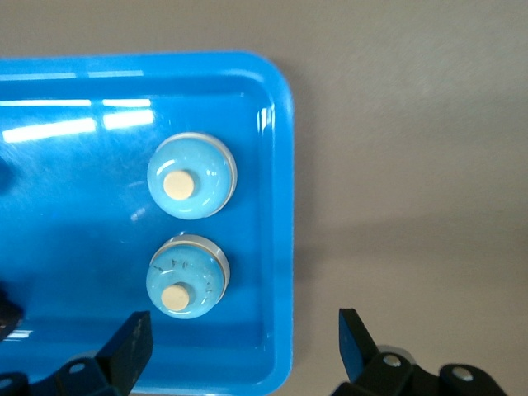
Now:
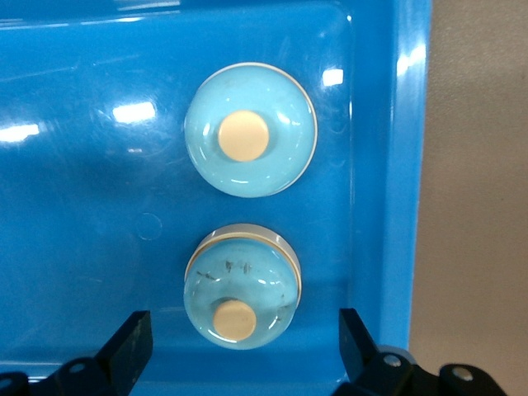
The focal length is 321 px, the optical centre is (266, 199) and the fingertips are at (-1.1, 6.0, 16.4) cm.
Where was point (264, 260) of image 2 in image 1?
[197, 259]
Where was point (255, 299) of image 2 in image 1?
[189, 284]
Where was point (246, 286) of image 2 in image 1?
[184, 276]
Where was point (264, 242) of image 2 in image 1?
[200, 247]
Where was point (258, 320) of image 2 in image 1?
[190, 298]
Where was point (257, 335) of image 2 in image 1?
[191, 308]
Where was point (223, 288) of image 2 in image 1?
[169, 277]
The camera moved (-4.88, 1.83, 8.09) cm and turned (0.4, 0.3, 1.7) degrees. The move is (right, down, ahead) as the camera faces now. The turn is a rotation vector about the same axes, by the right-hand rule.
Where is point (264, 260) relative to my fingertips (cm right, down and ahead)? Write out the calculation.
Match in image 1: (197, 259)
Lens distortion: small
Corrected for the turn = (197, 259) rotated by (-0.4, -0.3, -1.7) degrees = (197, 263)
Shift in x = 197 − 264 = -67 px
Pixels from centre = 197 − 266 = -69 px
Depth = (focal length × move right − pixels from centre × move ahead) / shift = (321 × (-4.88) − (-69) × 8.09) / (-67) = (-1566.48 − (-558.21)) / (-67) = -1008.27 / (-67) = 15.0 cm
Right of the camera = (x − centre x) × depth / focal length = (264 − 266) × 15.0 / 321 = -0.1 cm
Down from the camera = (y − centre y) × depth / focal length = (260 − 199) × 15.0 / 321 = 2.9 cm
From the fingertips = (right, down, depth) − fingertips = (-0.1, 2.9, 15.0) − (-1.1, 6.0, 16.4) = (1.0, -3.1, -1.4) cm
Is that point where the fingertips would close? no
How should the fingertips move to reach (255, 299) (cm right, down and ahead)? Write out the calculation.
Match in image 1: (189, 284)
Lens distortion: small
Corrected for the turn = (189, 284) rotated by (-0.4, -0.3, -1.7) degrees = (190, 289)
Shift in x = 190 − 255 = -65 px
Pixels from centre = 190 − 266 = -76 px
Depth = (focal length × move right − pixels from centre × move ahead) / shift = (321 × (-4.88) − (-76) × 8.09) / (-65) = (-1566.48 − (-614.84)) / (-65) = -951.64 / (-65) = 14.6 cm
Right of the camera = (x − centre x) × depth / focal length = (255 − 266) × 14.6 / 321 = -0.5 cm
Down from the camera = (y − centre y) × depth / focal length = (299 − 199) × 14.6 / 321 = 4.5 cm
From the fingertips = (right, down, depth) − fingertips = (-0.5, 4.5, 14.6) − (-1.1, 6.0, 16.4) = (0.6, -1.5, -1.8) cm
Is that point where the fingertips would close? maybe
